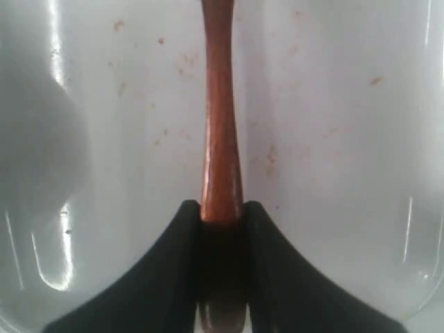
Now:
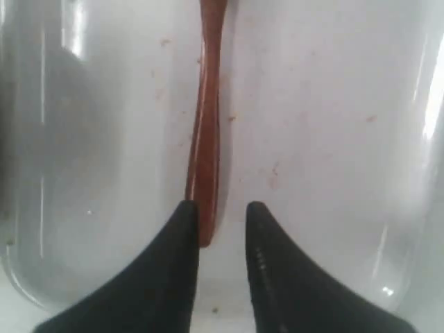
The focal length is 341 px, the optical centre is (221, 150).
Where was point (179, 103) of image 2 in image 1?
[147, 94]
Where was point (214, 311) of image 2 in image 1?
hidden
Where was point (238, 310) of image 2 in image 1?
hidden
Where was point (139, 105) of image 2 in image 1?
[101, 103]
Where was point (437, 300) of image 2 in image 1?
out of view
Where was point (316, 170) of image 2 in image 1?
[319, 148]
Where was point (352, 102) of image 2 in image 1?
[351, 62]
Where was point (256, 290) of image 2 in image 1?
on the gripper
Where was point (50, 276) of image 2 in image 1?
[40, 305]
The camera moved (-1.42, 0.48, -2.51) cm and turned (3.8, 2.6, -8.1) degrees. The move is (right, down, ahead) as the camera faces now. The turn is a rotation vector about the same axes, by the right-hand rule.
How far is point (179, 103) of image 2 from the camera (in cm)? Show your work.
Same point in image 1: (147, 94)
Lens distortion: small
Corrected for the turn = (147, 94) rotated by (-3.8, -2.6, 8.1) degrees = (139, 106)
Disparity in x = 139 - 179 = -40 px
Pixels from centre = 139 - 221 = -82 px
Depth = (focal length × move right - pixels from centre × move ahead) / disparity = (341 × (-1.42) - (-82) × (-2.51)) / (-40) = (-484.22 - 205.82) / (-40) = -690.04 / (-40) = 17.3 cm
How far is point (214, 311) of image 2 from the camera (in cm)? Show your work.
Same point in image 1: hidden, so can't triangulate
Depth by eye ≈ 18.4 cm
